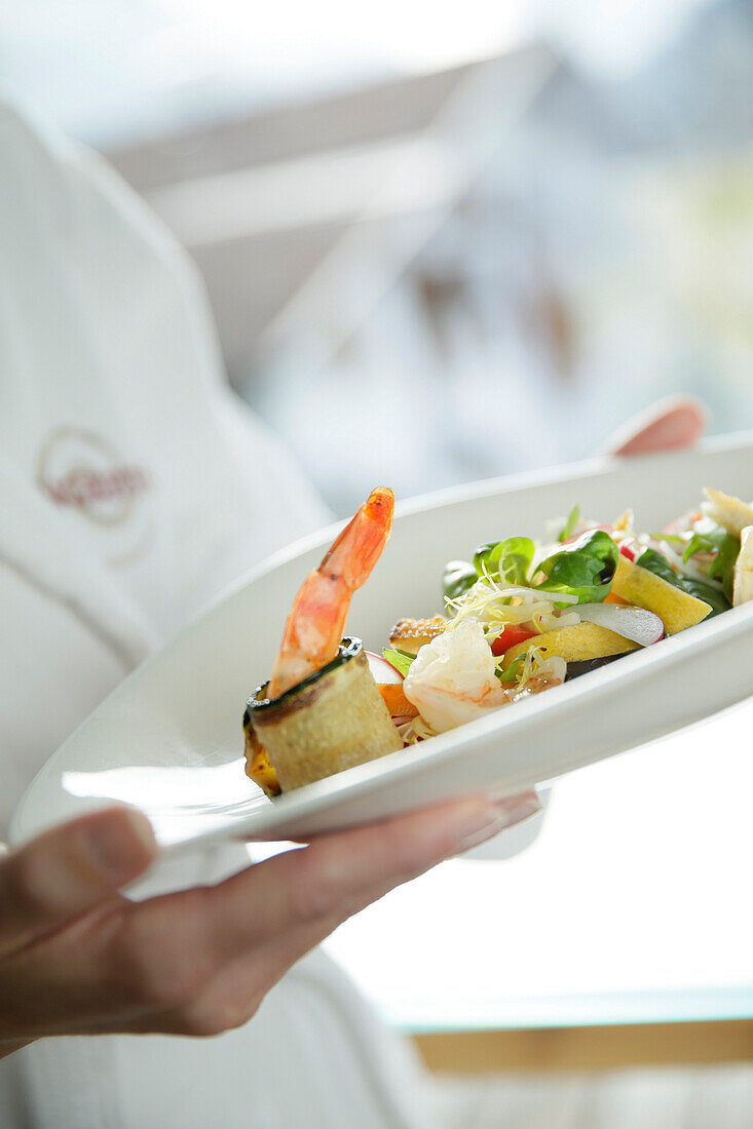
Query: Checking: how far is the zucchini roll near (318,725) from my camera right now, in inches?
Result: Maybe 13.9in.
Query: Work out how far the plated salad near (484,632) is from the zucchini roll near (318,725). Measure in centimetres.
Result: approx 7.7cm
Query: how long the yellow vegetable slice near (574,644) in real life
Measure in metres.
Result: Roughly 0.042m at its longest.
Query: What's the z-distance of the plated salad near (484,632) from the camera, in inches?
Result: Close to 15.9in.
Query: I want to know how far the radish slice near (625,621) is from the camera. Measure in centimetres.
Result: It's 40.1cm away.
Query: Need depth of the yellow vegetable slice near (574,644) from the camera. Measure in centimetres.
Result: Its depth is about 39.4cm.
